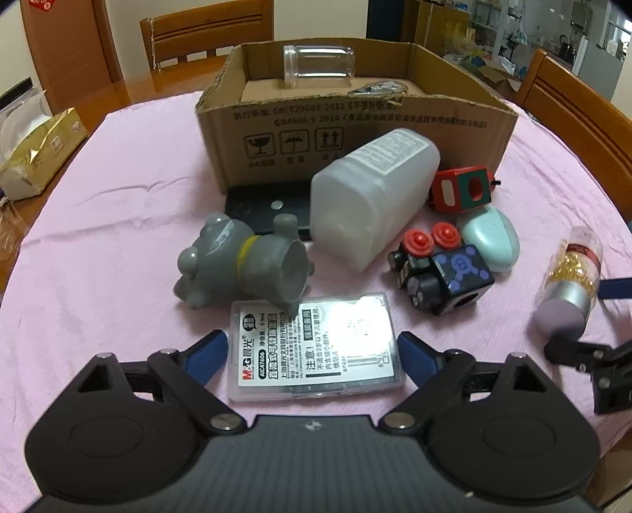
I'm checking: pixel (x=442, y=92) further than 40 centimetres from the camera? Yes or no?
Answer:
no
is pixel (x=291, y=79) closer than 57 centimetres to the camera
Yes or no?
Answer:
yes
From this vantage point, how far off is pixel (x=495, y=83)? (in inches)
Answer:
approx. 82.6 inches
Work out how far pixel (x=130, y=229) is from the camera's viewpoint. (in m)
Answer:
approx. 0.200 metres
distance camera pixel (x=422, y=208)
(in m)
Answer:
approx. 0.213 metres
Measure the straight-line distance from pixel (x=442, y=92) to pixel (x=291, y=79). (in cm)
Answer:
approx. 18.6 centimetres
